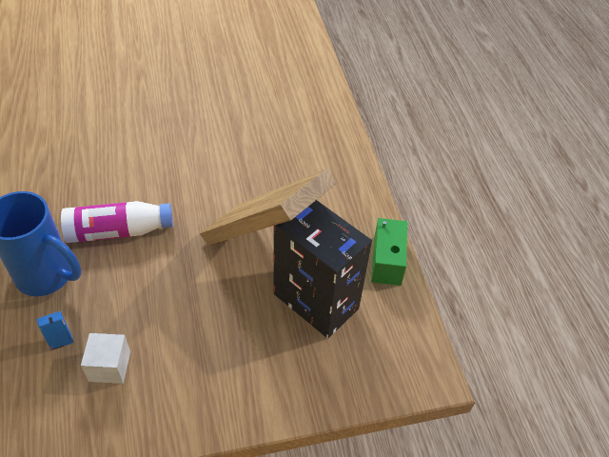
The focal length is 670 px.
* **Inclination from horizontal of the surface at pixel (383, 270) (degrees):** 90
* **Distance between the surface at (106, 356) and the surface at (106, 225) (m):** 0.180
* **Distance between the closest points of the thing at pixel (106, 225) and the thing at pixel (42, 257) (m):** 0.008
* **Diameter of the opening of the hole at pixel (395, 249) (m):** 0.011
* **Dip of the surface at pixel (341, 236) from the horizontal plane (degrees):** 0
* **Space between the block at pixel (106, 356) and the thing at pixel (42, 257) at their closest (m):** 0.073
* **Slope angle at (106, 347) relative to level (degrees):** 0
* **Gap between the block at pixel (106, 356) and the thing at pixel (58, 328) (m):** 0.028
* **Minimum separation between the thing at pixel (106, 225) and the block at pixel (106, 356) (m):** 0.144
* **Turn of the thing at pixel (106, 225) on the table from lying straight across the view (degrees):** 9
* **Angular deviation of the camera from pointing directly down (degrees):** 38
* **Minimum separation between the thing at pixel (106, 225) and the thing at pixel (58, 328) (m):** 0.121
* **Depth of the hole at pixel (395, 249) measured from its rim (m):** 0.008
